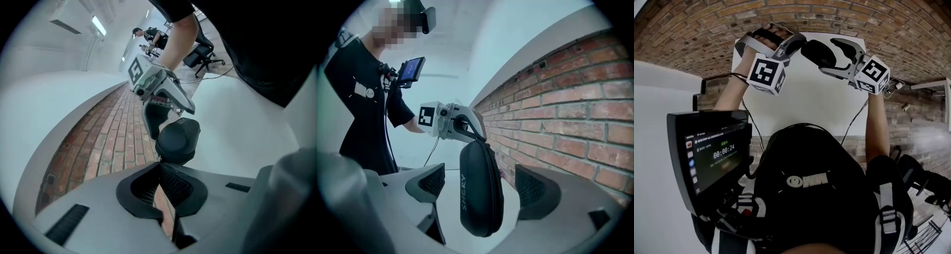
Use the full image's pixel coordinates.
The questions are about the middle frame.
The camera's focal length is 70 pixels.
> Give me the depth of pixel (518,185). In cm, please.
6.8 centimetres
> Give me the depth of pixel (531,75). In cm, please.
28.4 centimetres
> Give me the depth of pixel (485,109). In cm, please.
85.0 centimetres
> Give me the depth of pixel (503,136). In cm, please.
51.7 centimetres
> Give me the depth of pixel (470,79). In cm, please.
109.9 centimetres
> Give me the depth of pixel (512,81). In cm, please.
42.4 centimetres
